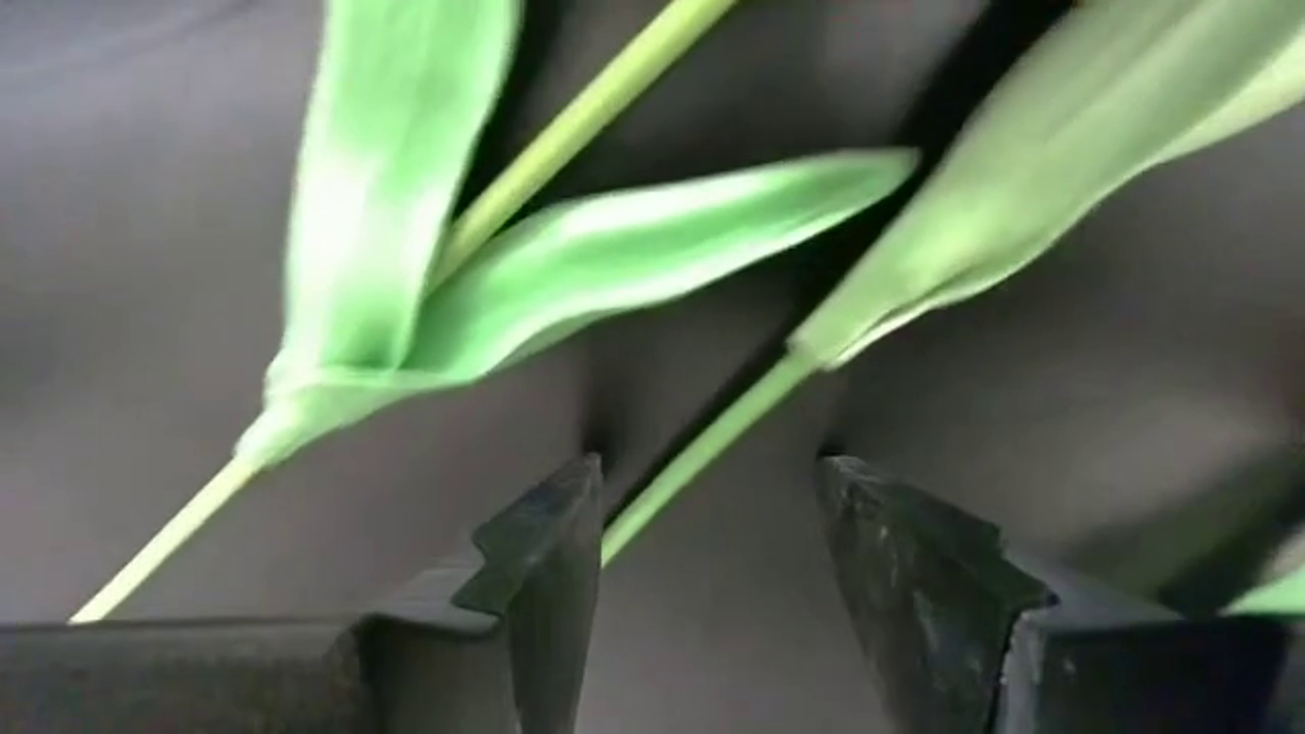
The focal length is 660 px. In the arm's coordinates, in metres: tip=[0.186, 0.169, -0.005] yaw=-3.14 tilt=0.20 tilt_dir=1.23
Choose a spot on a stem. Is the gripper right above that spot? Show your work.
Stem: pixel (796, 368)
Spot straight below the gripper: (729, 477)
Error right in the image ≈ 0.008 m
Error up in the image ≈ 0.023 m
Image right, in the arm's axes = (cos(yaw), sin(yaw)) = (cos(-3.14), sin(-3.14)) = (-1.000, -0.002)
Image up, in the arm's axes = (-sin(yaw), cos(yaw)) = (0.002, -1.000)
Move = error right × image right + error up × image up = 0.008 × (-1.000, -0.002) + 0.023 × (0.002, -1.000) = (-0.008, -0.023) m
Target = tip + move = (0.186, 0.169) + (-0.008, -0.023) = (0.178, 0.146) m
Length of the move = √((-0.008)² + (-0.023)²) = 0.024 m
Lined up (within 0.02 m)? 0.024 ≥ 0.02, so no
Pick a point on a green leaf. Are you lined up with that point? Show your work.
Green leaf: pixel (618, 251)
Spot straight below the gripper: (729, 477)
Error right in the image ≈ -0.017 m
Error up in the image ≈ 0.040 m
Image right, in the arm's axes = (cos(yaw), sin(yaw)) = (cos(-3.14), sin(-3.14)) = (-1.000, -0.002)
Image up, in the arm's axes = (-sin(yaw), cos(yaw)) = (0.002, -1.000)
Move = error right × image right + error up × image up = -0.017 × (-1.000, -0.002) + 0.040 × (0.002, -1.000) = (0.017, -0.040) m
Target = tip + move = (0.186, 0.169) + (0.017, -0.040) = (0.203, 0.129) m
Length of the move = √(0.017² + (-0.040)²) = 0.043 m
Lined up (within 0.02 m)? 0.043 ≥ 0.02, so no
